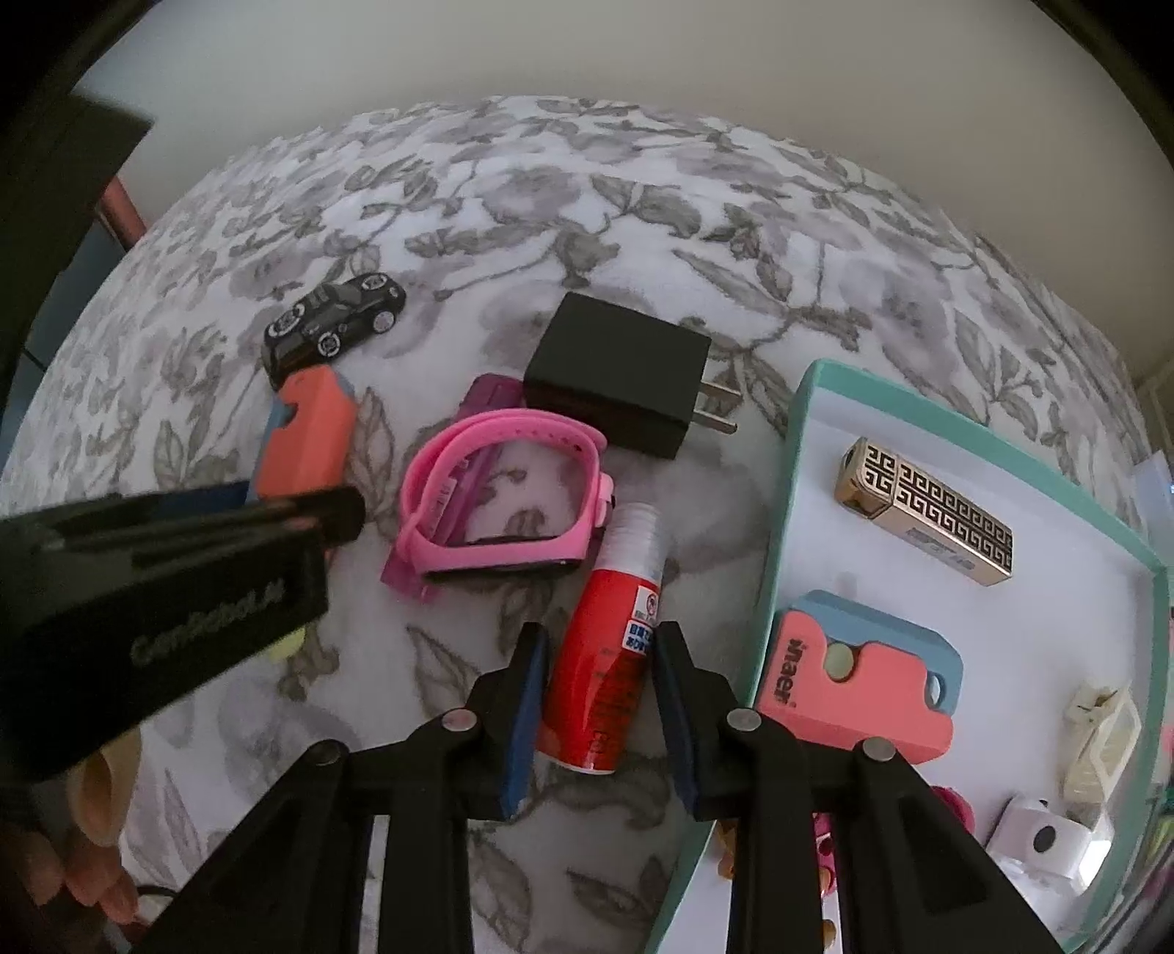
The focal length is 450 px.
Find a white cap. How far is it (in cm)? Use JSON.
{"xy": [637, 541], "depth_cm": 12.2}
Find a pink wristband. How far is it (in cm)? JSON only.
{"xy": [430, 468], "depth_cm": 12.3}
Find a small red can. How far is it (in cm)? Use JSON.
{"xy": [596, 680], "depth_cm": 10.2}
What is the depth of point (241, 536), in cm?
6.2
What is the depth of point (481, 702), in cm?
8.7
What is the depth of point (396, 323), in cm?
17.4
